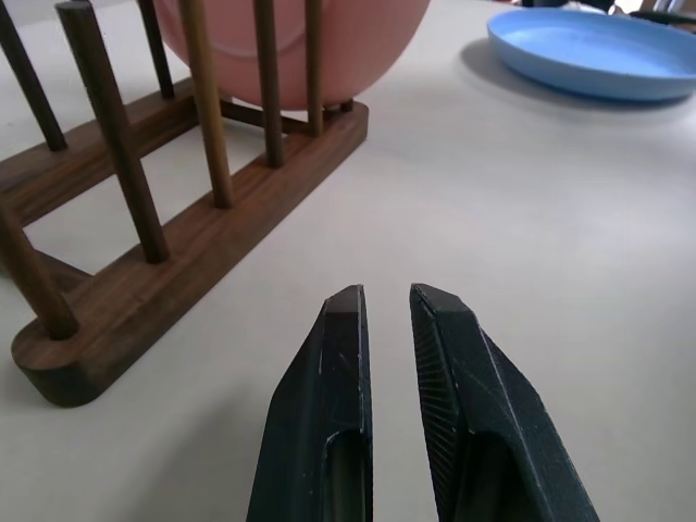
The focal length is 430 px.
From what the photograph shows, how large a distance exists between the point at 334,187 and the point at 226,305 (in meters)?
0.091

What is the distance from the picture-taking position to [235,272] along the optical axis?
0.571ft

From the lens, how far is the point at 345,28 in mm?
192

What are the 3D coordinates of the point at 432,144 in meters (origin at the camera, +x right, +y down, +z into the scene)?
(0.051, -0.072, 0.261)

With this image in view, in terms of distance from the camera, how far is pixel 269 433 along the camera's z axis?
61 mm

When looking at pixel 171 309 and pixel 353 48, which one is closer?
pixel 171 309

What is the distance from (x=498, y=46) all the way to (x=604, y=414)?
325mm

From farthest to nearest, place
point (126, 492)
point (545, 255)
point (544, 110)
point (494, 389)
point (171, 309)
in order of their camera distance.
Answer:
point (544, 110) > point (545, 255) > point (171, 309) > point (126, 492) > point (494, 389)

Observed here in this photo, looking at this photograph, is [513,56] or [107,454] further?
[513,56]

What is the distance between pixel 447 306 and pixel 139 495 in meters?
0.094

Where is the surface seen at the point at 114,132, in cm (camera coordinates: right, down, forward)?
(-6.5, -3.6, 11.8)

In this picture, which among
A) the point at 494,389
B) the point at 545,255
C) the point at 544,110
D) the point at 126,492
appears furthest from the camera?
the point at 544,110

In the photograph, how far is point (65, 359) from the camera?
11.8 cm

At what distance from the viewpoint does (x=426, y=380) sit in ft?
0.253

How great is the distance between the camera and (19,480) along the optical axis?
0.367 feet

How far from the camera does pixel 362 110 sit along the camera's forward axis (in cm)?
24.6

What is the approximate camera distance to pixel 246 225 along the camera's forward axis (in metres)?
0.173

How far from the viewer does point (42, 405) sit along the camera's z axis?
0.128 m

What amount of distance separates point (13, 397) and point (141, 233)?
6.3 centimetres

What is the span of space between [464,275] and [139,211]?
4.86 inches

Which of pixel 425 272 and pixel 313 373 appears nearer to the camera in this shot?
pixel 313 373

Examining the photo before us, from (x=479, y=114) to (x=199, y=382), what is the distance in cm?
25.5

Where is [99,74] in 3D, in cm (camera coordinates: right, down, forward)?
(-6.4, -4.8, 10.8)
